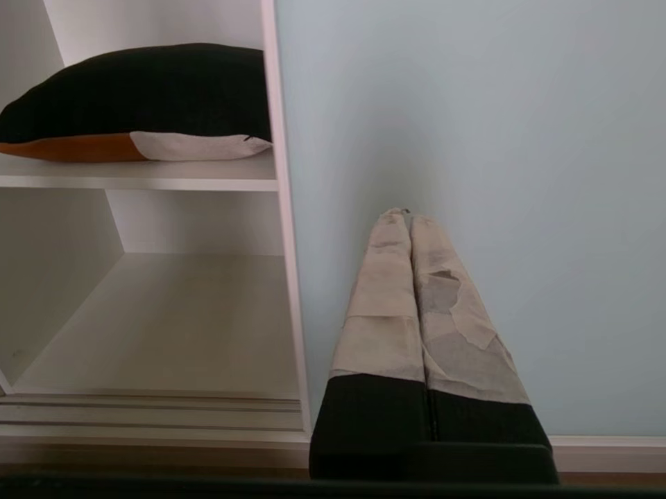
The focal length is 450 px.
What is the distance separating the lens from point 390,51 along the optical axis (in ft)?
1.692

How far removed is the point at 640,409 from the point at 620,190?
1.754ft

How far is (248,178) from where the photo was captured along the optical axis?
0.636 meters

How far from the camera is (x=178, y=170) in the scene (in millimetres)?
671

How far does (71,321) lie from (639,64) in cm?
118.1

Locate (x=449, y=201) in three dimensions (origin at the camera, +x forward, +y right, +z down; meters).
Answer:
(0.618, 0.163, -0.068)

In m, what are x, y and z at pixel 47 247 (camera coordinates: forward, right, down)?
(0.992, -0.604, -0.004)

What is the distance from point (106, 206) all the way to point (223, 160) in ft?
2.034

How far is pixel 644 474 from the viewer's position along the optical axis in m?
0.888

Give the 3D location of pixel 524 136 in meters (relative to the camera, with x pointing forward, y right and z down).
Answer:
(0.562, 0.248, -0.147)

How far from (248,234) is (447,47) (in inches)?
29.16

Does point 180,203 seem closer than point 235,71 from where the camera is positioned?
No

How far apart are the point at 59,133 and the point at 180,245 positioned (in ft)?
1.791

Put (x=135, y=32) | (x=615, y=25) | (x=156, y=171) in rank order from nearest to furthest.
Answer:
(x=615, y=25), (x=156, y=171), (x=135, y=32)

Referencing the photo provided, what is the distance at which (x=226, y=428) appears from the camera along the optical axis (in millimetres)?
865

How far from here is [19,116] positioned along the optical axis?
68.2 centimetres

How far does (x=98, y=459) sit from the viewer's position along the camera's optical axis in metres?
0.901

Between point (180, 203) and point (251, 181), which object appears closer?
point (251, 181)

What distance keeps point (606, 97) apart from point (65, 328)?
1.143 metres

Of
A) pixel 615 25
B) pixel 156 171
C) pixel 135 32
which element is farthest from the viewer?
pixel 135 32

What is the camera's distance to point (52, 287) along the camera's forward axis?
3.318 ft

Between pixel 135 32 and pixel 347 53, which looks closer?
pixel 347 53

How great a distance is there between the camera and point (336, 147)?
0.581 m
